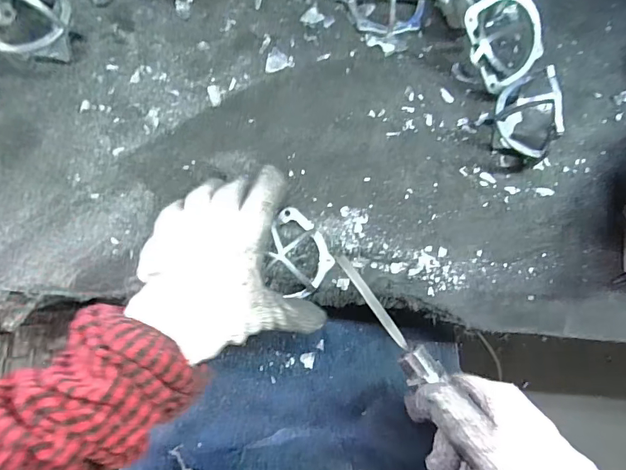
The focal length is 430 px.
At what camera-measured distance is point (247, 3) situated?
18.61 inches

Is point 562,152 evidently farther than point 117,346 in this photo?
Yes

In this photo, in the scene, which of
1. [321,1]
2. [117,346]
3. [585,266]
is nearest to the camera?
[117,346]

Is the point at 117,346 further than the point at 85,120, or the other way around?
the point at 85,120

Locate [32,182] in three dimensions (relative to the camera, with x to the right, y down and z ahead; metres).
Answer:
(-0.259, -0.049, 0.442)

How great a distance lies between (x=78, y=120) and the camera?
17.53 inches

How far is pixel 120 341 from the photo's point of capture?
298 millimetres

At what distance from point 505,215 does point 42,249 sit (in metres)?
0.445

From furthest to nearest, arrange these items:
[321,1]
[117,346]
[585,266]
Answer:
[321,1], [585,266], [117,346]

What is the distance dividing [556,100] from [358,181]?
0.193m

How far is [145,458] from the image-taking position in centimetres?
42.0

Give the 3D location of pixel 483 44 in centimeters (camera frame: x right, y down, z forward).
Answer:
(18.0, -20.1, 44.1)

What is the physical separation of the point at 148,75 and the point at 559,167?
42.7 cm

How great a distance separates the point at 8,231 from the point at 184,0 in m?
0.284

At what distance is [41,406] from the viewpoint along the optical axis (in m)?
0.280

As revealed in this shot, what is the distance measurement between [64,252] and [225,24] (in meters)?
0.275

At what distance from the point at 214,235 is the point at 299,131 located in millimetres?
146

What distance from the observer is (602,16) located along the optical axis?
0.459m

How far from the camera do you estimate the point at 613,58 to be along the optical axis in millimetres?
446

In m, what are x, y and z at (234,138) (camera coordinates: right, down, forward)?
(-0.076, -0.095, 0.444)

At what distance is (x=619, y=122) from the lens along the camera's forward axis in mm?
430

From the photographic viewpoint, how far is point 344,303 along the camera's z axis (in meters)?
0.425

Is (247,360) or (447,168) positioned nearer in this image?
(447,168)
